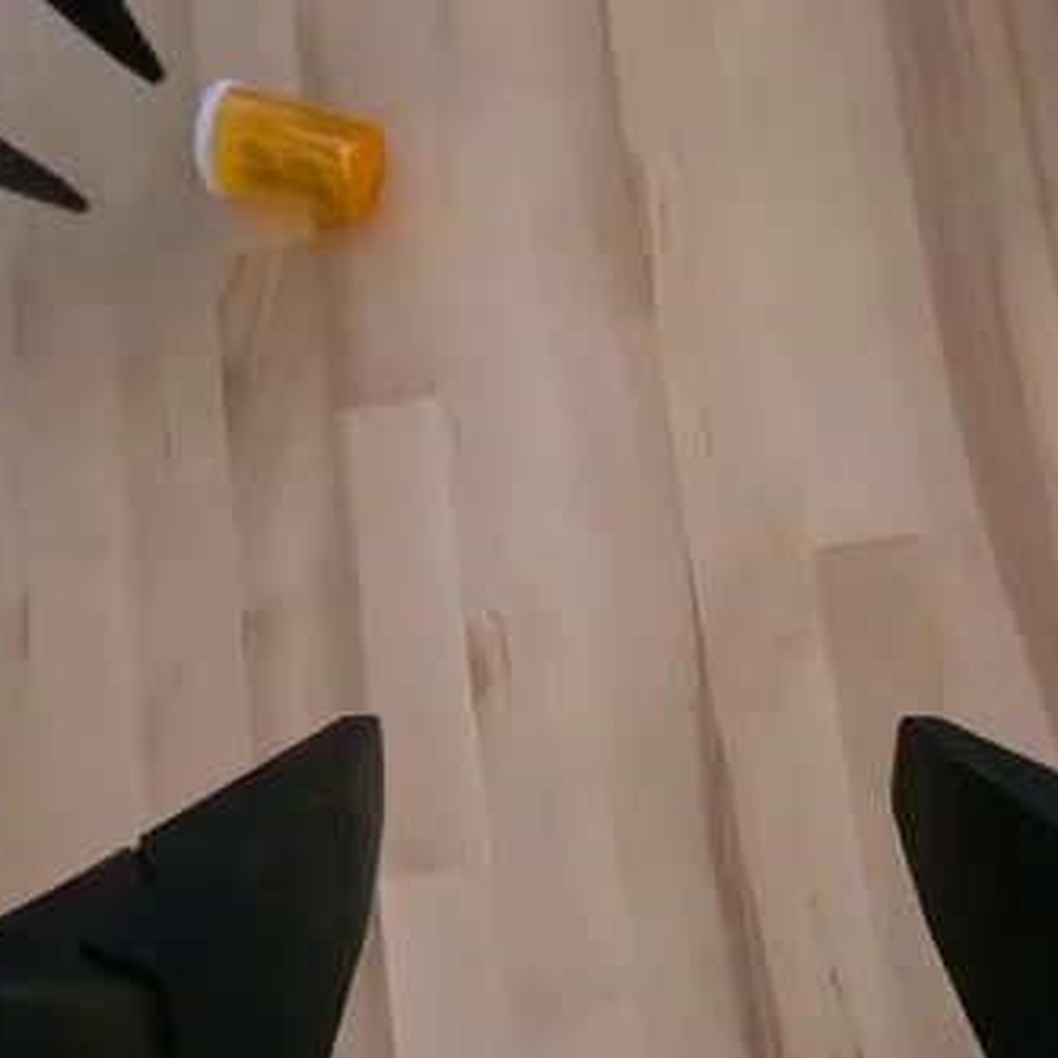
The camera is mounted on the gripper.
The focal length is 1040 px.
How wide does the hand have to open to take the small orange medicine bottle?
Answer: Looks like 0.042 m.
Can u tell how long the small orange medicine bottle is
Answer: That's around 0.073 m.
